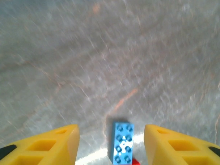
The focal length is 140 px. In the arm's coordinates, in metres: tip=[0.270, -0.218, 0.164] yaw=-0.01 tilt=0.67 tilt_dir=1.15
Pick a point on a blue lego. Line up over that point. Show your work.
Blue lego: pixel (122, 141)
Spot straight below the gripper: (85, 112)
Error right in the image ≈ 0.056 m
Error up in the image ≈ -0.045 m
Image right, in the arm's axes = (cos(yaw), sin(yaw)) = (cos(-0.01), sin(-0.01)) = (1.000, -0.010)
Image up, in the arm's axes = (-sin(yaw), cos(yaw)) = (0.010, 1.000)
Move = error right × image right + error up × image up = 0.056 × (1.000, -0.010) + (-0.045) × (0.010, 1.000) = (0.056, -0.046) m
Target = tip + move = (0.270, -0.218) + (0.056, -0.046) = (0.326, -0.264) m
Length of the move = √(0.056² + (-0.046)²) = 0.072 m
Already lined up (within 0.02 m)? 0.072 ≥ 0.02, so no
